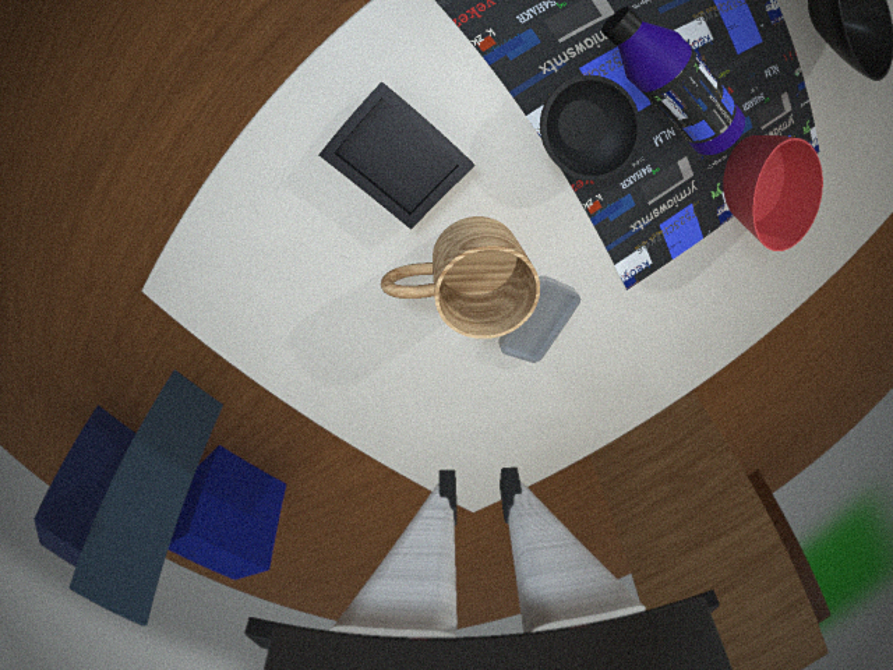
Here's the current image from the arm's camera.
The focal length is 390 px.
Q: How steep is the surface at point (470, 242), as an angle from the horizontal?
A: 89 deg
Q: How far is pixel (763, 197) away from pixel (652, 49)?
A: 22.7cm
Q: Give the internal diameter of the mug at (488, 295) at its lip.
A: 7.2cm
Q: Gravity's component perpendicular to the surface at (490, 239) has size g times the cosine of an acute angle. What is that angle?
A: 89 deg
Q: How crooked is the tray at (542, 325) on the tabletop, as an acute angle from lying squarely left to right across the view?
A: 67 deg
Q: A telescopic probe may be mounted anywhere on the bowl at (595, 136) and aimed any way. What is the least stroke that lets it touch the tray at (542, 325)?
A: 9.8cm
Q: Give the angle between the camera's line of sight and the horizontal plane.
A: 54 deg
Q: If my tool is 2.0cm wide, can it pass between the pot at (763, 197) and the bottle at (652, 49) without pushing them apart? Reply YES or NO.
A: YES
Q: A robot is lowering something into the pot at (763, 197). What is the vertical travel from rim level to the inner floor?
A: 5.0cm
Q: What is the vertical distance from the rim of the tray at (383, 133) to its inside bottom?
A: 0.9cm
